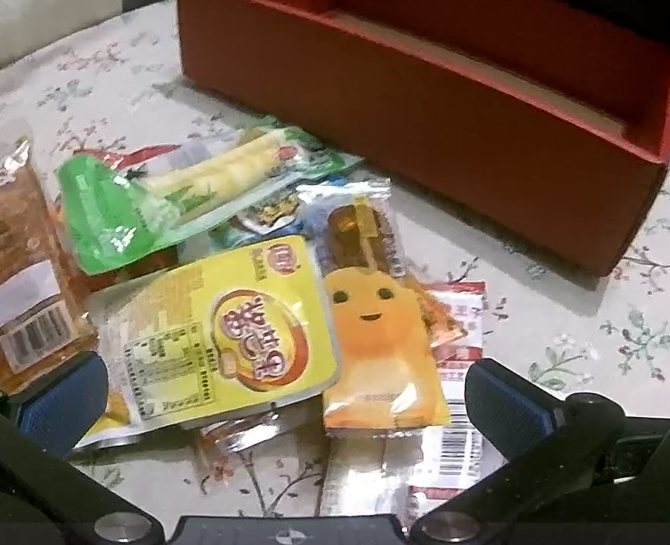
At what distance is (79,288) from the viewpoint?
0.21 m

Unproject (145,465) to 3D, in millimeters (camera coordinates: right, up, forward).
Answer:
(-73, -76, 199)

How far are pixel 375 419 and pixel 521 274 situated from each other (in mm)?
119

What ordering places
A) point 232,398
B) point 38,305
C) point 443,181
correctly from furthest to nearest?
point 443,181, point 38,305, point 232,398

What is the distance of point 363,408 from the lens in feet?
0.60

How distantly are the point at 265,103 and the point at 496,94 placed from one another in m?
0.14

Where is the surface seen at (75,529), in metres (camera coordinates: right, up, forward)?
(-0.029, -0.031, 0.055)

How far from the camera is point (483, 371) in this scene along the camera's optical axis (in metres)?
0.12

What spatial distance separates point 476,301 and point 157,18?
352 millimetres

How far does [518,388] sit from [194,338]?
0.13m

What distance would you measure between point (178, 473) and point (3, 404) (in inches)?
4.92

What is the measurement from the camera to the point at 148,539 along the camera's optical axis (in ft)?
0.18

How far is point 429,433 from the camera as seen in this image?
0.20 meters

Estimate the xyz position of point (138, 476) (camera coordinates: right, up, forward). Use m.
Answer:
(-0.075, -0.081, 0.197)

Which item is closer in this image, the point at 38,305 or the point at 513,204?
the point at 38,305

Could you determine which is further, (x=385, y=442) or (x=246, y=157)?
(x=246, y=157)

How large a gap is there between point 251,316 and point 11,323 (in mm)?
104

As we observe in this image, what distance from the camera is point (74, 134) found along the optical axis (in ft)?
1.01

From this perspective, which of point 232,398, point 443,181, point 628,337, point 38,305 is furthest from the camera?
point 443,181

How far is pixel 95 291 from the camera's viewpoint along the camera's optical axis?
214mm

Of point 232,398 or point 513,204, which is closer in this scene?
point 232,398

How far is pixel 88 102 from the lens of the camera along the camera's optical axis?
0.33 m

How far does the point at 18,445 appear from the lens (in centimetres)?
6.9
